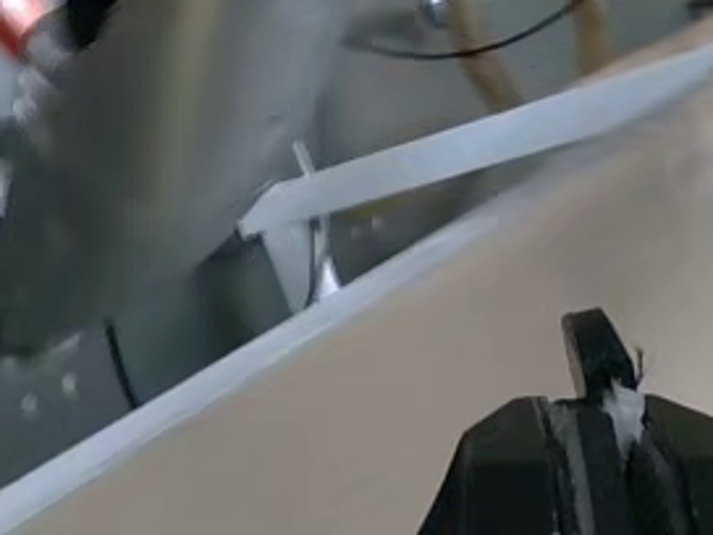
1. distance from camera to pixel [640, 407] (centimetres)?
Roughly 8.5 cm.
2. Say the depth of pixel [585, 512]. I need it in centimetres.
Its depth is about 7.0 cm.
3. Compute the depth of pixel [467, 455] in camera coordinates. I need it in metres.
0.077 m or so.
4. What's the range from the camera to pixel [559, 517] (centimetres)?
It's roughly 6.9 cm from the lens.
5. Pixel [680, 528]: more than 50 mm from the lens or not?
yes
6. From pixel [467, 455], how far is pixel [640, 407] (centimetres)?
1.8 cm or so.
